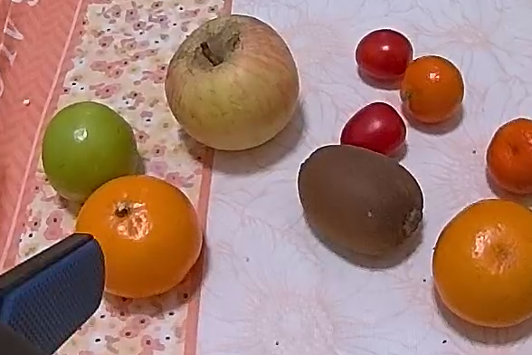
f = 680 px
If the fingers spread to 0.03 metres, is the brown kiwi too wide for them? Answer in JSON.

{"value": true}

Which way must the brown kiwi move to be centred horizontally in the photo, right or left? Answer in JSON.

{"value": "left"}

